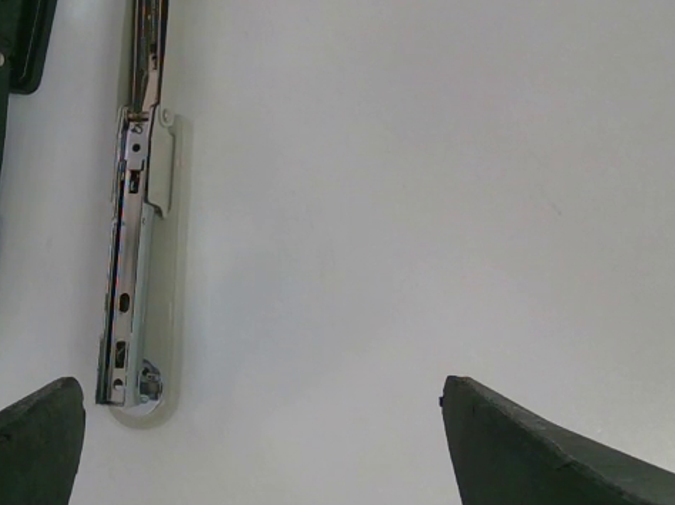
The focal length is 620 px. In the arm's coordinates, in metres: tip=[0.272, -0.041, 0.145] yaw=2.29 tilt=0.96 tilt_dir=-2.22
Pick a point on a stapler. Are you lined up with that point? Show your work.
Stapler: at (131, 259)
Where the gripper would land if lowered straight down: (348, 372)
Error right in the picture ≈ -0.093 m
Error up in the picture ≈ 0.052 m
Picture right, in the arm's axes = (cos(yaw), sin(yaw)) = (cos(2.29), sin(2.29)) = (-0.659, 0.752)
Picture up, in the arm's axes = (-sin(yaw), cos(yaw)) = (-0.752, -0.659)
Move = error right · picture right + error up · picture up = -0.093 · (-0.659, 0.752) + 0.052 · (-0.752, -0.659) = (0.022, -0.104) m
Goal = tip + move = (0.272, -0.041) + (0.022, -0.104) = (0.294, -0.145) m
Distance to move = √(0.022² + (-0.104)²) = 0.106 m
Lined up (within 0.02 m)? 0.106 ≥ 0.02, so no
